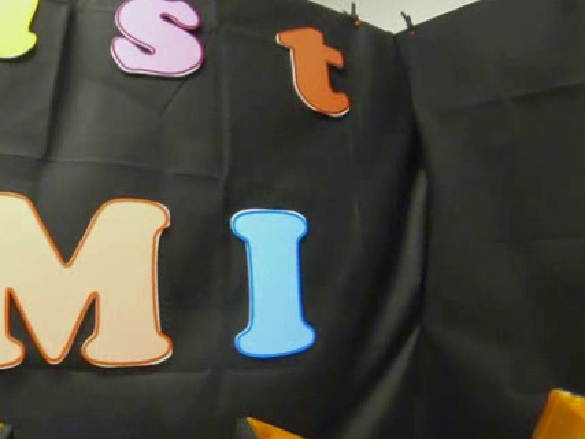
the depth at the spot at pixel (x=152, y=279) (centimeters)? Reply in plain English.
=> The spot at pixel (x=152, y=279) appears at a camera distance of 64.2 cm.
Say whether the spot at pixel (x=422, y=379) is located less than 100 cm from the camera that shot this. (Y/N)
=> Y.
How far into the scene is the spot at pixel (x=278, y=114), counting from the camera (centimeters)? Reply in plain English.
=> The camera is separated from the spot at pixel (x=278, y=114) by 86.9 cm.
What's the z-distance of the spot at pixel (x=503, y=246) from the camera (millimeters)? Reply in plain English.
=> Seen from the camera, the spot at pixel (x=503, y=246) lies at a depth of 869 mm.
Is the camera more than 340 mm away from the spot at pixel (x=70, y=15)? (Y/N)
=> Y.
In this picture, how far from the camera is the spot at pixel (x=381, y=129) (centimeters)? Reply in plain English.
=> The spot at pixel (x=381, y=129) has a depth from the camera of 98.6 cm.
